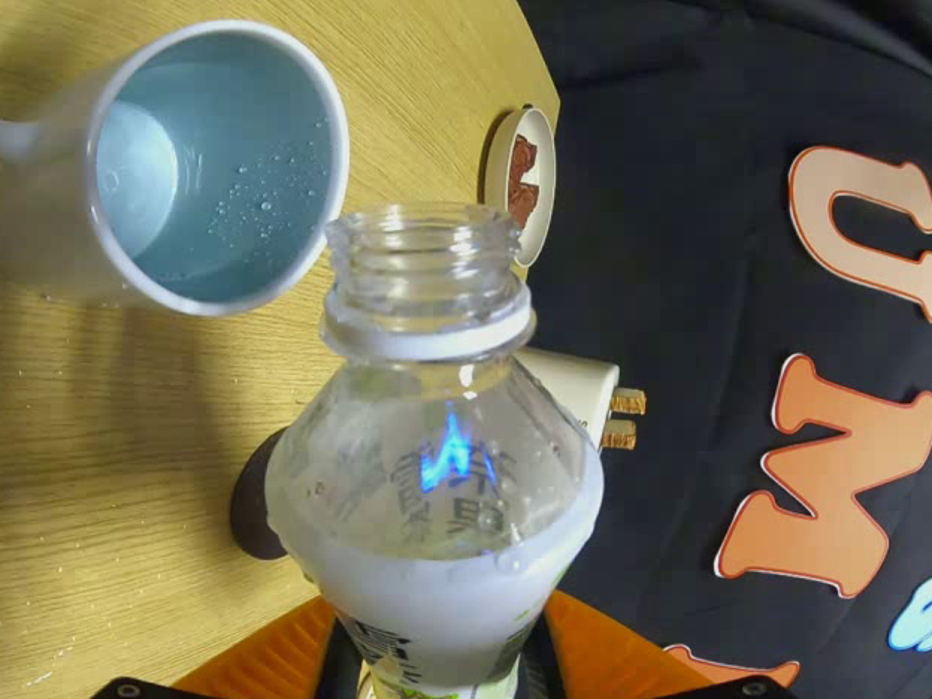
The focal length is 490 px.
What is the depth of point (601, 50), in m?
0.670
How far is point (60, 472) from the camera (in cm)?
14.6
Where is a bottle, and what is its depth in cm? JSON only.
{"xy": [433, 487], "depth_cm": 7.5}
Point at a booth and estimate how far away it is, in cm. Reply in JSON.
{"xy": [672, 205], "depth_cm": 63.6}
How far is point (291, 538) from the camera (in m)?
0.081
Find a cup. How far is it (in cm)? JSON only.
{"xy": [179, 168], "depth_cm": 14.3}
